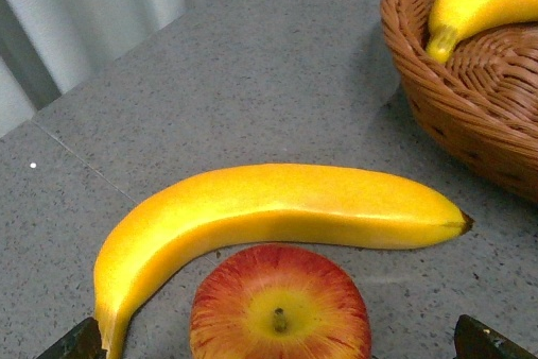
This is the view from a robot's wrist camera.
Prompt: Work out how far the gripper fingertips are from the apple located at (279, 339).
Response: 4.1 centimetres

